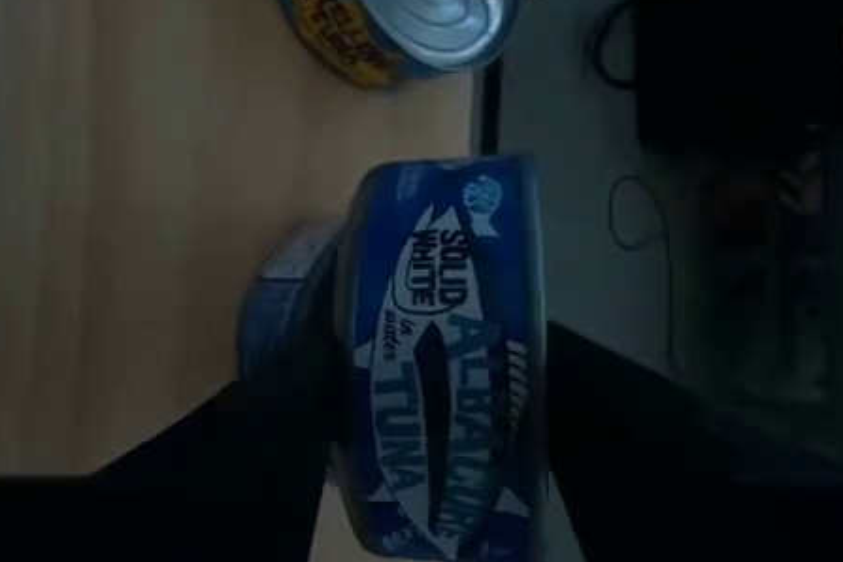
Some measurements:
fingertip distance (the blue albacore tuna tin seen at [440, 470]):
2.5 centimeters
